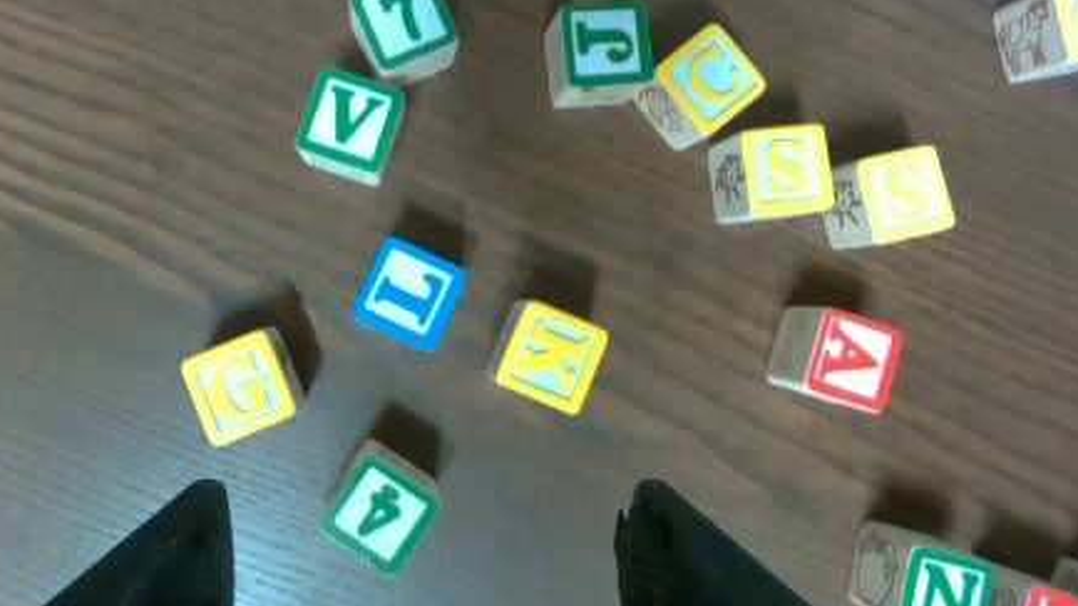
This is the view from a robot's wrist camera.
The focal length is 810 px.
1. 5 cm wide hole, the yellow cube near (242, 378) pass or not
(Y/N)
Y
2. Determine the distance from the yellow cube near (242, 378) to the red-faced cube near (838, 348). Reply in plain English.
About 20.1 cm.
